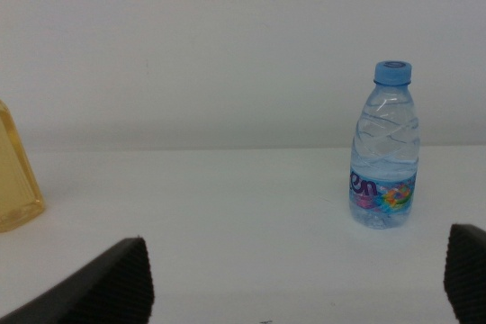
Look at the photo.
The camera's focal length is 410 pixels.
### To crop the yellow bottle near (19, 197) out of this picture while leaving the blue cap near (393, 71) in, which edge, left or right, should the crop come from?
Left

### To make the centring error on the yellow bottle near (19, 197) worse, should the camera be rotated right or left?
Right

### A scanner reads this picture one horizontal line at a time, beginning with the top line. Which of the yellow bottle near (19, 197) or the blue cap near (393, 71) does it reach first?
The blue cap

